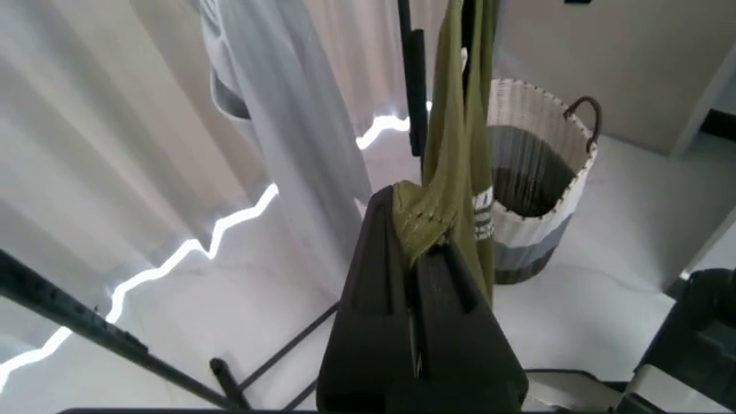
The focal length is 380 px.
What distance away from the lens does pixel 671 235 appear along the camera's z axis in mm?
1133

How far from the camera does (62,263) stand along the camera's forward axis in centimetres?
113.9

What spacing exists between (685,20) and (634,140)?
42.2 centimetres

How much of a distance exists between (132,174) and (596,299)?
4.654ft

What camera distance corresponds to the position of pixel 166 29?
1.006 m

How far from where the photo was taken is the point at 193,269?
1360 millimetres

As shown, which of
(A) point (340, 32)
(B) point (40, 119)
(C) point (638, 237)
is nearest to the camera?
(B) point (40, 119)

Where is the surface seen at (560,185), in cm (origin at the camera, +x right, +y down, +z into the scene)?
(54.9, -6.0, 105.1)

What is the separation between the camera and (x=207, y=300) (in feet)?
4.135

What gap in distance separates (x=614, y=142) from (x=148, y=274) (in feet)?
5.971

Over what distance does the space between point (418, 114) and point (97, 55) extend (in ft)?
2.707

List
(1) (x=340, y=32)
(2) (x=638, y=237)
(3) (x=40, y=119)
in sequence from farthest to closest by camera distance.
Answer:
(1) (x=340, y=32) → (2) (x=638, y=237) → (3) (x=40, y=119)

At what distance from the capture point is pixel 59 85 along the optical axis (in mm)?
918

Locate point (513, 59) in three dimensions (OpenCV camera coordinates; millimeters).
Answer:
(641, -643, 1618)

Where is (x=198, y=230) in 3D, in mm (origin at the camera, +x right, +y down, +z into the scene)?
(-622, 87, 1384)

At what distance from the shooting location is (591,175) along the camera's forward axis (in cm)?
133.7

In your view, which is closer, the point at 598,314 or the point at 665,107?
the point at 598,314

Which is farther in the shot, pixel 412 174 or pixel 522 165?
pixel 412 174

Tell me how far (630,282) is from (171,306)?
1.439 m

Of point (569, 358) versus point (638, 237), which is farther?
point (638, 237)

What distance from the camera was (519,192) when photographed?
124.7 centimetres

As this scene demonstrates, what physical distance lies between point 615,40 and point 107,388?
199.8 centimetres

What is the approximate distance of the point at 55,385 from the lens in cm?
113.5
